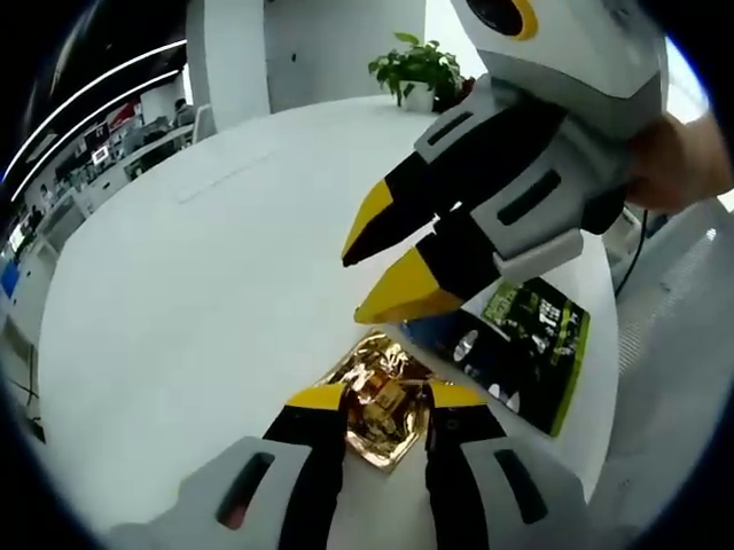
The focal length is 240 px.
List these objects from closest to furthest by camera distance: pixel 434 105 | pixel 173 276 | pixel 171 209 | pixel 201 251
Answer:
1. pixel 173 276
2. pixel 201 251
3. pixel 171 209
4. pixel 434 105

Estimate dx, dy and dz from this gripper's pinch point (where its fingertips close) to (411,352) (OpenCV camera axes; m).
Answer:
(0.026, -0.003, 0.018)

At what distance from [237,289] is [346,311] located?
9.3 centimetres

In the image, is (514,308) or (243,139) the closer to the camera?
(514,308)

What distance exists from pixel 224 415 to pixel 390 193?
0.513 feet

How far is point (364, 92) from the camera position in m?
2.124

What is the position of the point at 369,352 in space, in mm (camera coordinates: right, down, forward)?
(-1, 47, 141)

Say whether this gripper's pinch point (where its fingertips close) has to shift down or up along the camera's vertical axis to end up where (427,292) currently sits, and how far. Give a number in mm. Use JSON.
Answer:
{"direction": "up", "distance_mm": 44}

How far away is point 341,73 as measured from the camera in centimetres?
204.9

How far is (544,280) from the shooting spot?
0.184m

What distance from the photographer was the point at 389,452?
0.100 metres

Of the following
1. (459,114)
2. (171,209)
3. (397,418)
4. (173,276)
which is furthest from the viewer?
(171,209)

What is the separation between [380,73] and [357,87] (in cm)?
189.6

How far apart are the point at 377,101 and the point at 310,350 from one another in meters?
1.283

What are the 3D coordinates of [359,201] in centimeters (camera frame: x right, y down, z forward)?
(-1.4, -8.2, 26.4)

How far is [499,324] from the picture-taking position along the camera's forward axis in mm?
150

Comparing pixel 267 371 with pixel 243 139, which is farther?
pixel 243 139

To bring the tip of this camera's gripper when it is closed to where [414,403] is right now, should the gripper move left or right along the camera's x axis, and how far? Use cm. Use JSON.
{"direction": "right", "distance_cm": 2.6}

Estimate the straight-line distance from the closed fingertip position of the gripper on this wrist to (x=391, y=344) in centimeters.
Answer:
2.6

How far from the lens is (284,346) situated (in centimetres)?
14.4

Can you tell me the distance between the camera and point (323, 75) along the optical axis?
2125mm

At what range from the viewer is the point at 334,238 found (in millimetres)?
217

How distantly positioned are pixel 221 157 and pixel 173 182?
0.129 m

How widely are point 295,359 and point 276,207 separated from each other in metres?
0.186

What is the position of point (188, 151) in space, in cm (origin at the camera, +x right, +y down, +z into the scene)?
(-62.6, -41.8, 57.1)

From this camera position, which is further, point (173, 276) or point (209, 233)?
point (209, 233)

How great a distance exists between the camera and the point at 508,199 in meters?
0.067
